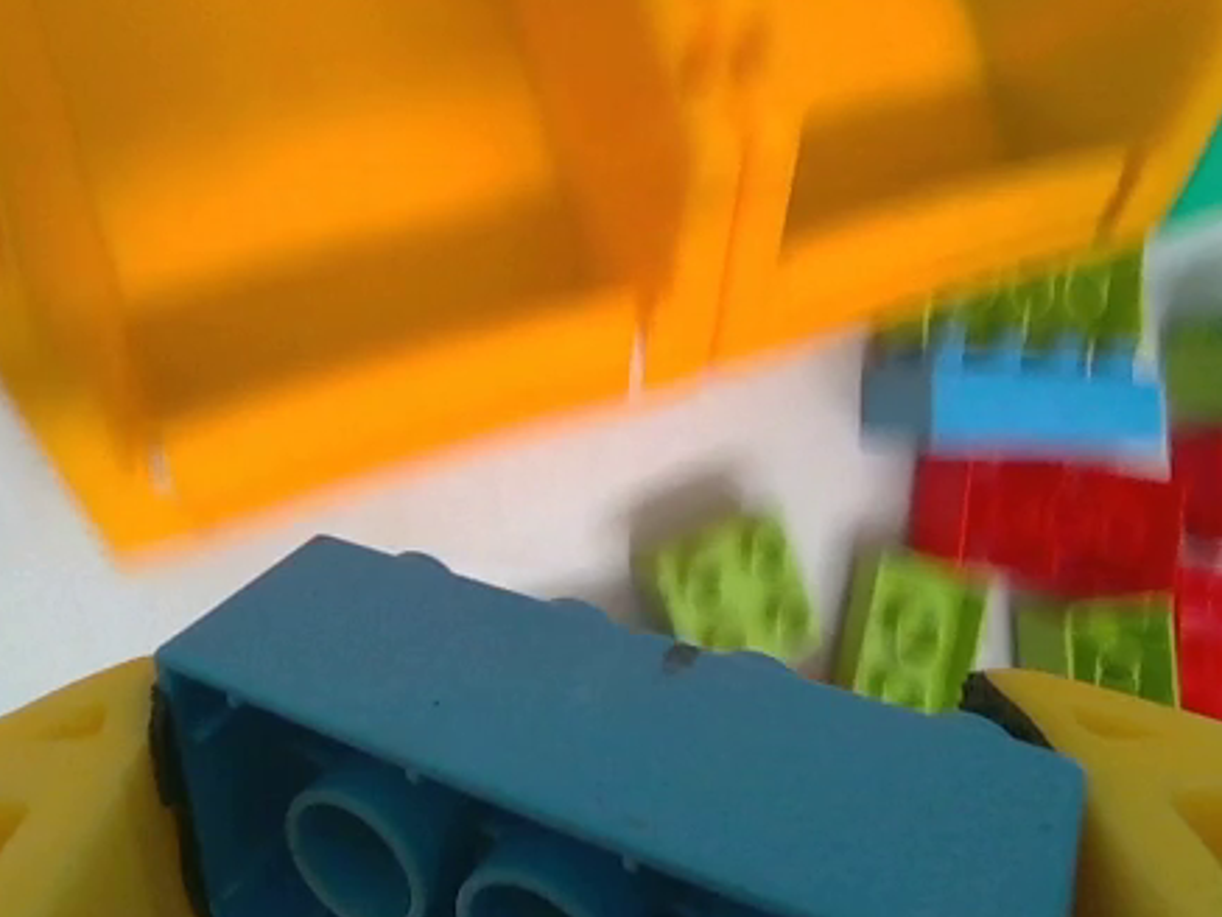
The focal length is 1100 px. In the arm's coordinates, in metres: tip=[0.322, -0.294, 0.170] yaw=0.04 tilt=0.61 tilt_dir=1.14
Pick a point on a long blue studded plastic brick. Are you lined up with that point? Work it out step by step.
Long blue studded plastic brick: at (611, 767)
Going straight down, the gripper lands at: (604, 729)
Error right in the picture ≈ -0.007 m
Error up in the picture ≈ 0.004 m
Picture right, in the arm's axes = (cos(yaw), sin(yaw)) = (cos(0.04), sin(0.04)) = (0.999, 0.040)
Picture up, in the arm's axes = (-sin(yaw), cos(yaw)) = (-0.040, 0.999)
Move = error right · picture right + error up · picture up = -0.007 · (0.999, 0.040) + 0.004 · (-0.040, 0.999) = (-0.007, 0.004) m
Goal = tip + move = (0.322, -0.294) + (-0.007, 0.004) = (0.315, -0.290) m
Length of the move = √((-0.007)² + 0.004²) = 0.008 m
Lined up (within 0.02 m)? 0.008 < 0.02, so yes
